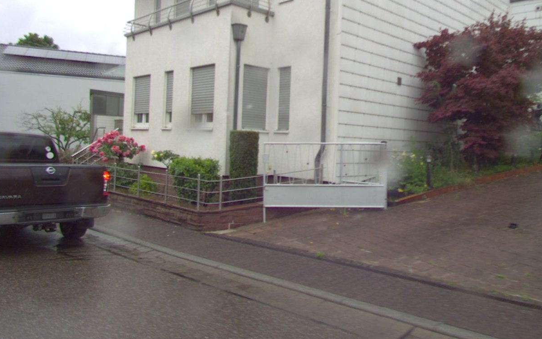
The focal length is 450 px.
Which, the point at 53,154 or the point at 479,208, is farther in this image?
the point at 53,154

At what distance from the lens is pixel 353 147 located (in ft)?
30.7

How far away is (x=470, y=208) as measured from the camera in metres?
7.91

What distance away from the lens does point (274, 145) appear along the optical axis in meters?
10.5

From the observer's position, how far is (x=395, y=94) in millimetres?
10363

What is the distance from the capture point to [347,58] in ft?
29.8

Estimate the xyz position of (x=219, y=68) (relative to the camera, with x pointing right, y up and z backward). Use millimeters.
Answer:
(-1130, 2188, -10031)

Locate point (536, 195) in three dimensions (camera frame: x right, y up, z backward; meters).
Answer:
(5.06, -0.48, -8.27)

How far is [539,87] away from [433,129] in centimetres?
274

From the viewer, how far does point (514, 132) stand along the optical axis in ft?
33.7

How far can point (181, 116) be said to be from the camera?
1129cm

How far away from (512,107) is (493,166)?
1.61 m

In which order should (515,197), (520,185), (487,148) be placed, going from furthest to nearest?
(487,148) → (520,185) → (515,197)

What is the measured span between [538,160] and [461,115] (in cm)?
271

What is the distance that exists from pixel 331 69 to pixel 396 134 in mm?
2493

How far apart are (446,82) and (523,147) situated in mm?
2850

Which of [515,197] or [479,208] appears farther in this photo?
[515,197]

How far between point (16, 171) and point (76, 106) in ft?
78.7

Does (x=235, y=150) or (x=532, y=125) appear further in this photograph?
(x=532, y=125)

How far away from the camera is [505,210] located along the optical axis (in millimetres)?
7598

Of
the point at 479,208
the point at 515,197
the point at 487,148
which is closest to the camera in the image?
the point at 479,208

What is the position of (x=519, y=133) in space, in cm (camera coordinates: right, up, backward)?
(597, 84, -1038)

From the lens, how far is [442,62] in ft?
34.4
